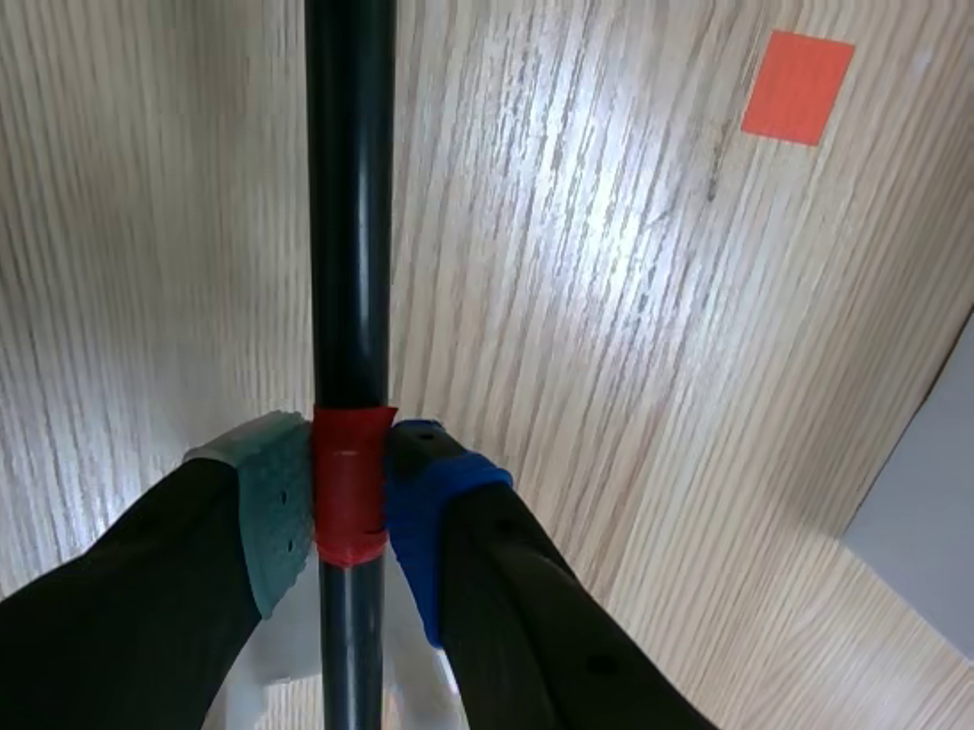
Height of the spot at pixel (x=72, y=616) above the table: 3.3 in.
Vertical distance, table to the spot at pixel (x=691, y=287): 0.0 in.
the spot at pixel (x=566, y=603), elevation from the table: 3.5 in.
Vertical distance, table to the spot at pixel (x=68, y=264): 0.0 in.
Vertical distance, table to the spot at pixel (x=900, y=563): 0.7 in.
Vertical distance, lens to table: 5.3 in.
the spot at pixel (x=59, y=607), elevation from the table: 3.3 in.
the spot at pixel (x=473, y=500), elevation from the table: 2.8 in.
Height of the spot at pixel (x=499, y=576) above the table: 3.3 in.
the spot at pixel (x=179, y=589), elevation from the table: 3.0 in.
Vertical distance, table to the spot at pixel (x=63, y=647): 3.5 in.
